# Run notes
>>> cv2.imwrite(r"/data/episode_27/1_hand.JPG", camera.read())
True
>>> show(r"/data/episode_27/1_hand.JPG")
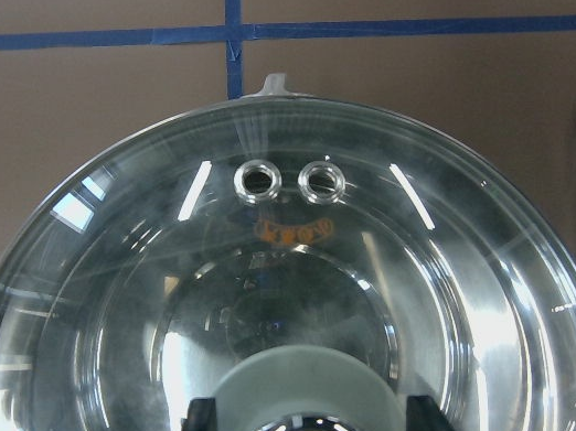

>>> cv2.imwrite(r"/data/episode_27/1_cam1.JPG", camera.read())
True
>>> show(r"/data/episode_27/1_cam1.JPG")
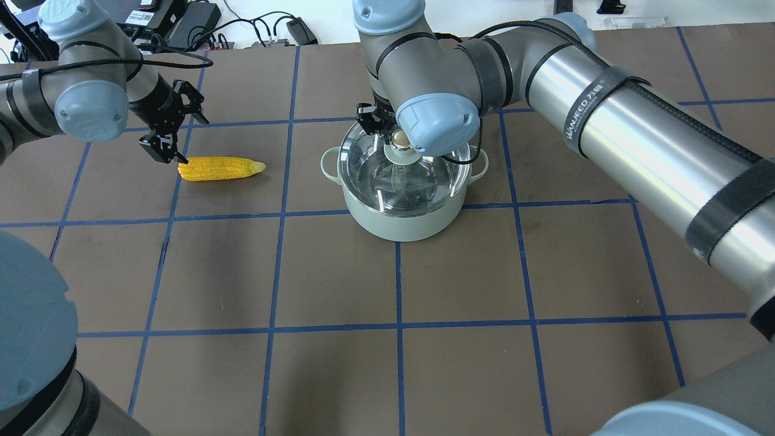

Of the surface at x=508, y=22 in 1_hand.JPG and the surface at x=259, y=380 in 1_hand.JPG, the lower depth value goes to the surface at x=259, y=380 in 1_hand.JPG.
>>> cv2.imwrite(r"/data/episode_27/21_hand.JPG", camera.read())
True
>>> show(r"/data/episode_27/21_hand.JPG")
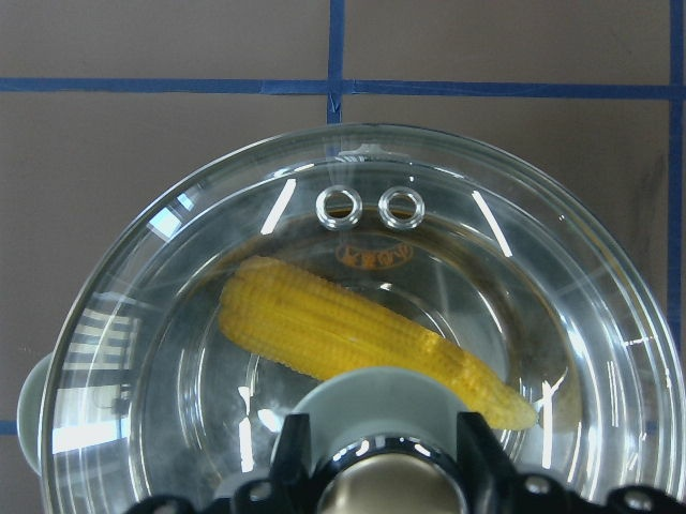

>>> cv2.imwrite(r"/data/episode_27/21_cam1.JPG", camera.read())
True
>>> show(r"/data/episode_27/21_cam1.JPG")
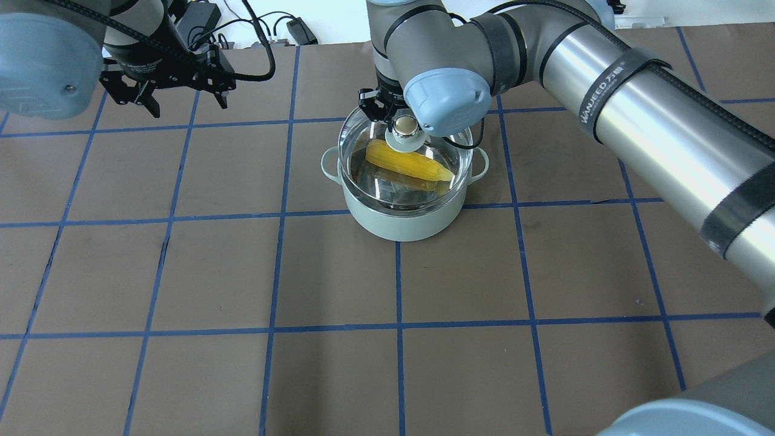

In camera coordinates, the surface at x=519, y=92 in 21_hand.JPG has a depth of 348 mm.
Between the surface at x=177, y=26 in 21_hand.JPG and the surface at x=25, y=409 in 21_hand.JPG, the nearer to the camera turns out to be the surface at x=25, y=409 in 21_hand.JPG.
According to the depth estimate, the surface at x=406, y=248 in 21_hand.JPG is 246 mm from the camera.
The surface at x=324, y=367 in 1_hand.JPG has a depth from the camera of 156 mm.
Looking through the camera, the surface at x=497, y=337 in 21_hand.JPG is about 258 mm away.
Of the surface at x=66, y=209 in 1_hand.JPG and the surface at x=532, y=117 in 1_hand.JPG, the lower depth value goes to the surface at x=66, y=209 in 1_hand.JPG.
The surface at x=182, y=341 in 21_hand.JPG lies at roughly 236 mm from the camera.
